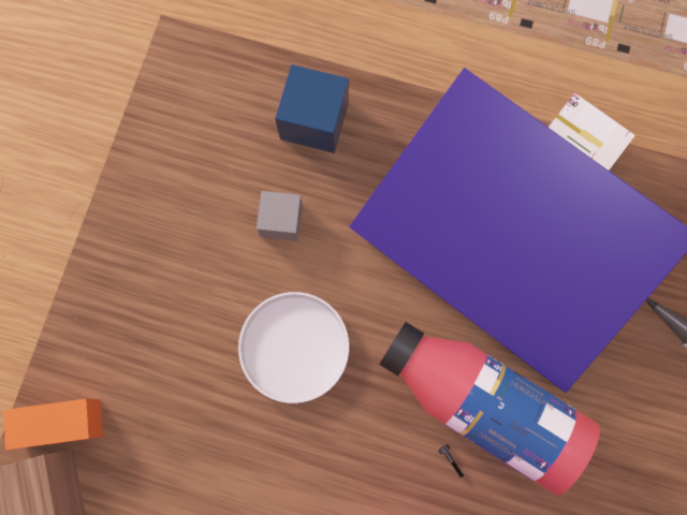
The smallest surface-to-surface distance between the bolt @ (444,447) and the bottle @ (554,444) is 1.3 cm.
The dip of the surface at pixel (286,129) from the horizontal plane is 90°.
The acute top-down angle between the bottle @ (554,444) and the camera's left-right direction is 32°.
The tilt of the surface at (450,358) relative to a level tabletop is 32°.
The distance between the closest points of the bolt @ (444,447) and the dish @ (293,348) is 7.3 cm.
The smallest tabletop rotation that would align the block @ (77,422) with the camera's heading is 84°.
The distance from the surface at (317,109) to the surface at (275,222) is 7.3 cm.
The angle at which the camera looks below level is 79°.
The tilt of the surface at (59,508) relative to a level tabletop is 90°.
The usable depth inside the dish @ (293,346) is 0.8 cm.
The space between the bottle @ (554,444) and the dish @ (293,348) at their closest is 2.1 cm.
